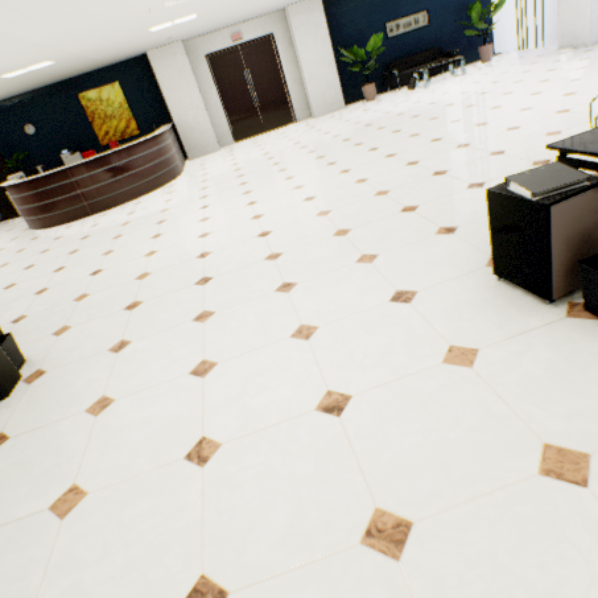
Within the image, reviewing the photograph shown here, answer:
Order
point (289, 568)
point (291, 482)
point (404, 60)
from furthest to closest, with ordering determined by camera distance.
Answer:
point (404, 60) > point (291, 482) > point (289, 568)

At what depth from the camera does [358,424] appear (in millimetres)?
2188

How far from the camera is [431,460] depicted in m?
1.91

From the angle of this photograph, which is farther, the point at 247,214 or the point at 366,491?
the point at 247,214

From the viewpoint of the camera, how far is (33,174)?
8.97 metres

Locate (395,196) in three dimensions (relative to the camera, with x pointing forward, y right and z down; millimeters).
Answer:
(4826, 1102, -1202)

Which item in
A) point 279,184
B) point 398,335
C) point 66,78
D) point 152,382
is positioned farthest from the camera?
point 66,78

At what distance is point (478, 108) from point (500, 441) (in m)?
7.21

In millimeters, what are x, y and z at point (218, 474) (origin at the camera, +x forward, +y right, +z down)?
(2163, -406, 868)

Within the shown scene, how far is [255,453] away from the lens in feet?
7.26

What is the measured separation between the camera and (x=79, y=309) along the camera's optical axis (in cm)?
456

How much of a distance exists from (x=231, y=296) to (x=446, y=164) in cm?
333

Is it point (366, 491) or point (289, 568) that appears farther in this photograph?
point (366, 491)

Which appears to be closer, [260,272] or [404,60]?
[260,272]

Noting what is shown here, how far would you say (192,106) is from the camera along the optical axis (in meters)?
11.7

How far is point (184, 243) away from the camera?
5.53 meters

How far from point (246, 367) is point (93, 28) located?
6515mm

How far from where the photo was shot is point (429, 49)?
12.6 metres

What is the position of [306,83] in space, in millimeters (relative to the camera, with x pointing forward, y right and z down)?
(12014, 216, -6349)

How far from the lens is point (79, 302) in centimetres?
473

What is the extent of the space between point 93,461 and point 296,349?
1377mm

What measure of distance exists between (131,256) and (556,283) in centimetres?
498

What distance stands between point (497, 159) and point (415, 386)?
3783mm
